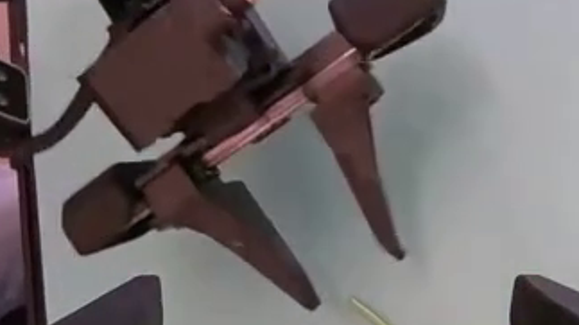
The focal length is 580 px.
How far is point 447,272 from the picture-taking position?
0.28 m

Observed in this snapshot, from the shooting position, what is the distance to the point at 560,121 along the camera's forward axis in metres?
0.28

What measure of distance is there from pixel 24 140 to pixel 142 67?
0.23 m

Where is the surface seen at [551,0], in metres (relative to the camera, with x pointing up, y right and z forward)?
(0.081, 0.133, 0.300)

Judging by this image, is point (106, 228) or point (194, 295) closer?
point (106, 228)

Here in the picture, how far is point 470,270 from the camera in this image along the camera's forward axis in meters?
0.27

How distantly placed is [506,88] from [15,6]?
1.165 ft

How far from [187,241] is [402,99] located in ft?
0.47

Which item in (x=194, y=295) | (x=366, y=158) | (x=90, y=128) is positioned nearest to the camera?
(x=366, y=158)

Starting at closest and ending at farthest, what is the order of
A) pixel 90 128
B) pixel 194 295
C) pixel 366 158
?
pixel 366 158
pixel 194 295
pixel 90 128

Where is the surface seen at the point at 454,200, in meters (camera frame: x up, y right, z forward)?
(-0.019, 0.081, 0.287)

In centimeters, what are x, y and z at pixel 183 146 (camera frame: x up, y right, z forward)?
(0.7, -4.5, 25.1)

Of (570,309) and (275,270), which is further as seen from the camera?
(275,270)

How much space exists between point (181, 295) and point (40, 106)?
0.576ft

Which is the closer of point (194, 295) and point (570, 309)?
point (570, 309)

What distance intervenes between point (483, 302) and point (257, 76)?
0.15 metres

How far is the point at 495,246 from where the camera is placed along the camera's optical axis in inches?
10.77

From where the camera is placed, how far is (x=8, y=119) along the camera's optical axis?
0.38 meters

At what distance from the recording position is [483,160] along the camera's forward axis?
0.29 m

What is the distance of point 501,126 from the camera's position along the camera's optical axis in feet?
0.95

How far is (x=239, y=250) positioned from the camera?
0.830 feet

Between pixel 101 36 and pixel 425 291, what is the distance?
27.3 cm

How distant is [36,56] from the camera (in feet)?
1.38
